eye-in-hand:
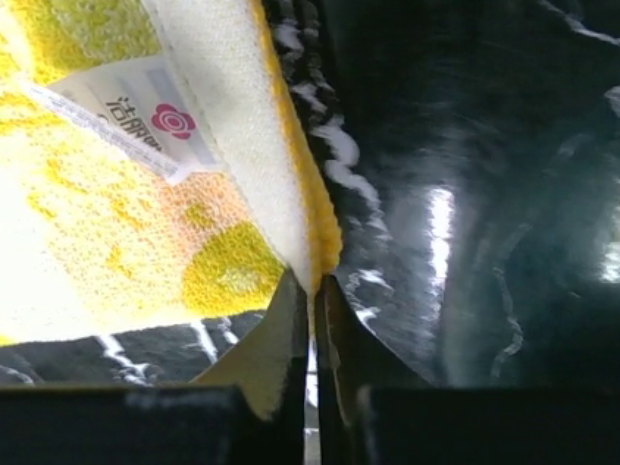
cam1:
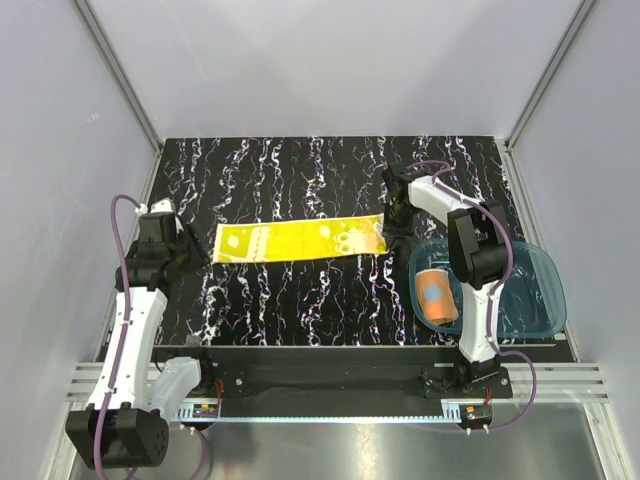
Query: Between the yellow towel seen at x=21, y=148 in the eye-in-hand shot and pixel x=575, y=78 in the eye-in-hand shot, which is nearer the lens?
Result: Pixel x=575, y=78 in the eye-in-hand shot
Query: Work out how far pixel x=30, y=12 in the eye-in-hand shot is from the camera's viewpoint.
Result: Roughly 0.10 metres
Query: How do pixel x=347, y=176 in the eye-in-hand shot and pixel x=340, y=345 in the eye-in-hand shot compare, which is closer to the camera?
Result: Pixel x=340, y=345 in the eye-in-hand shot
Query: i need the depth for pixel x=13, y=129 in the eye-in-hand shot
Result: Roughly 0.12 metres
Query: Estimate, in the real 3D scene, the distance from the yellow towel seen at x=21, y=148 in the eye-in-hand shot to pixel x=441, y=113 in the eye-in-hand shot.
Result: Roughly 0.09 metres
